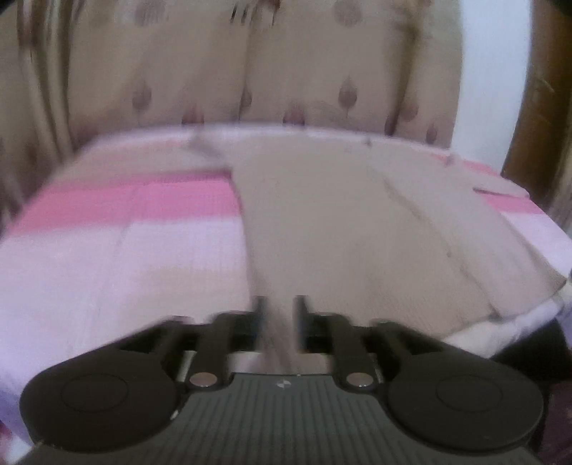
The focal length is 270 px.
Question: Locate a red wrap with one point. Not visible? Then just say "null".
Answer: null

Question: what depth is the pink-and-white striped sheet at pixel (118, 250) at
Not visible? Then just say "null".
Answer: 242 millimeters

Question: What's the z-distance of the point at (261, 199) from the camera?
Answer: 324 millimeters

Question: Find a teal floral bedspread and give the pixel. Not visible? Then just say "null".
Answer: null

